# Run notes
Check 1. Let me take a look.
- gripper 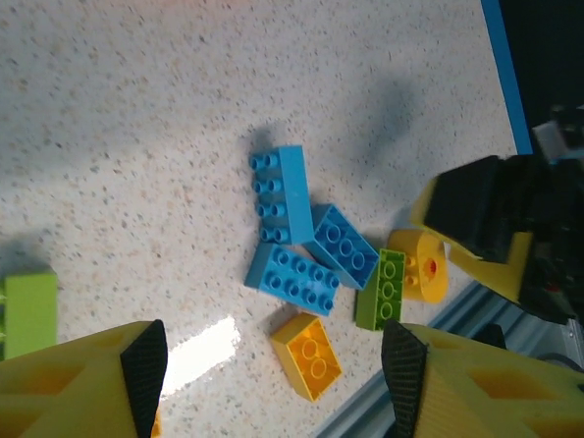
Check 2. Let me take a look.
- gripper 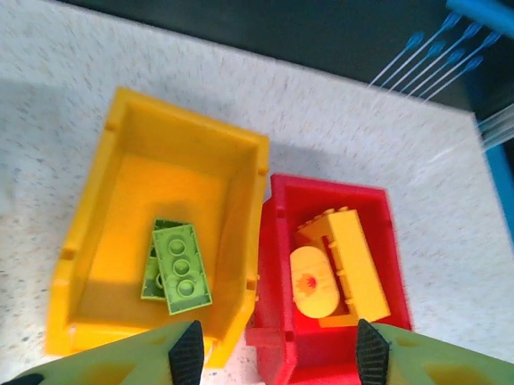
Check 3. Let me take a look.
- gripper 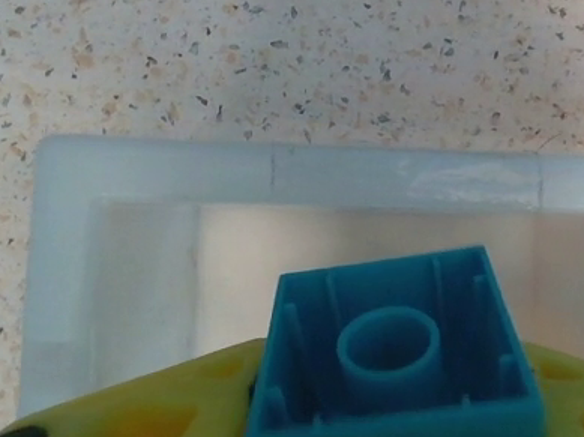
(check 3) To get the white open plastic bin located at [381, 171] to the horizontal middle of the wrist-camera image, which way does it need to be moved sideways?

left

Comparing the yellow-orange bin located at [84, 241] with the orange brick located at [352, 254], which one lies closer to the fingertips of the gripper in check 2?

the yellow-orange bin

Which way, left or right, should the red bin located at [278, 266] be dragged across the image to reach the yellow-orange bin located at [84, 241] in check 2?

left

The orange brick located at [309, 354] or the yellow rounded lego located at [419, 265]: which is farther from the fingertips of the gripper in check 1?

the yellow rounded lego

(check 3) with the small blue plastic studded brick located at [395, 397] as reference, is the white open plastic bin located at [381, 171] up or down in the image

up

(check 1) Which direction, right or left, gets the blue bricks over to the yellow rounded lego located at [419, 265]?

right

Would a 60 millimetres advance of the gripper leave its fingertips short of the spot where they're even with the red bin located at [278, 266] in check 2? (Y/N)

Y

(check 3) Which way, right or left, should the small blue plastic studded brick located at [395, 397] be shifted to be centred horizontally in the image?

left

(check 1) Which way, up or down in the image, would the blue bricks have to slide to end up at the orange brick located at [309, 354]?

down

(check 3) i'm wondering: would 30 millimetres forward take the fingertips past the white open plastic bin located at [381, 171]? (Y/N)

Y

